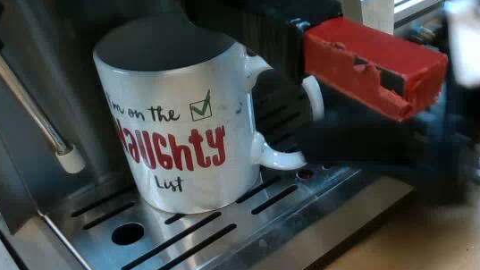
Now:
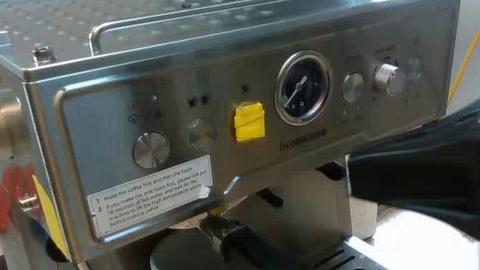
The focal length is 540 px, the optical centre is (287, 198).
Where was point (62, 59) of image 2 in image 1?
out of view
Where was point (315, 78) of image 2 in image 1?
out of view
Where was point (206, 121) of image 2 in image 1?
out of view
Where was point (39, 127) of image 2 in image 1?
out of view
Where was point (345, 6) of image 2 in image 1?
out of view
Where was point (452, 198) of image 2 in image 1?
out of view
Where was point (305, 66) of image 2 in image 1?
out of view
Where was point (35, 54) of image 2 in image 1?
out of view
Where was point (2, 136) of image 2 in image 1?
out of view
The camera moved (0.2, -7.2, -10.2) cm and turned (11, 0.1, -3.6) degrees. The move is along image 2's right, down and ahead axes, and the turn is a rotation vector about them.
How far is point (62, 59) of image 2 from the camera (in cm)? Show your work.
Same point in image 1: out of view, so can't triangulate
Estimated depth ≈ 23.8 cm
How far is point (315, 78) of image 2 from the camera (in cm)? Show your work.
Same point in image 1: out of view, so can't triangulate
Estimated depth ≈ 33.7 cm
